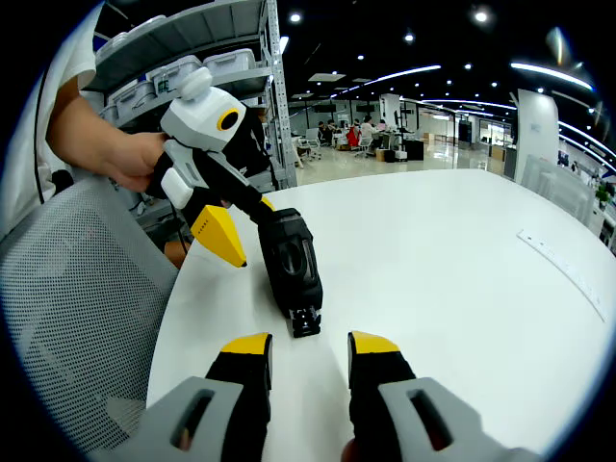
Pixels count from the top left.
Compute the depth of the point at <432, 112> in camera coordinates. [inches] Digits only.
178.5
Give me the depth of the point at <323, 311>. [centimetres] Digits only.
18.8
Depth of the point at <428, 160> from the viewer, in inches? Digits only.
149.3
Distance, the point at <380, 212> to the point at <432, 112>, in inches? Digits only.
263.8
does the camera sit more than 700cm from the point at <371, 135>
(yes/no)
no
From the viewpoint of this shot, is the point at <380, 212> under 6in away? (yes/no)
no
